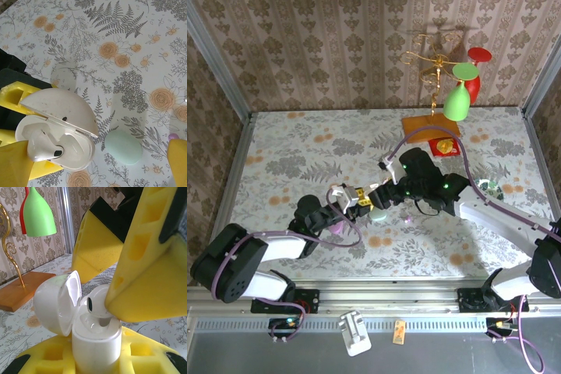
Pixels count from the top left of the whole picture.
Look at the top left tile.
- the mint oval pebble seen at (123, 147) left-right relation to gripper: Right.
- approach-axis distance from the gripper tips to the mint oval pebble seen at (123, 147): 11.4 cm.
